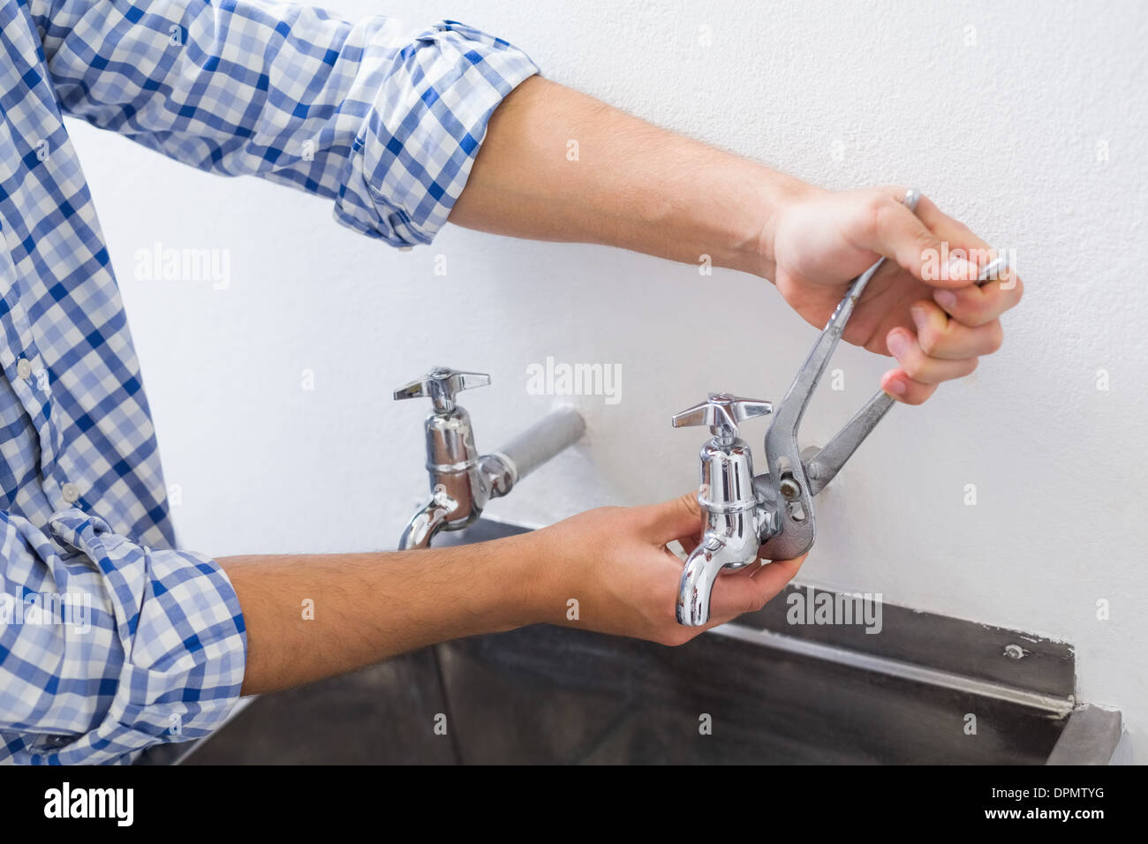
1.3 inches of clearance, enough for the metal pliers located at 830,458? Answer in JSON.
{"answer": false}

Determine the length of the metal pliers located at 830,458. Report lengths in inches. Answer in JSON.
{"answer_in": 9.1}

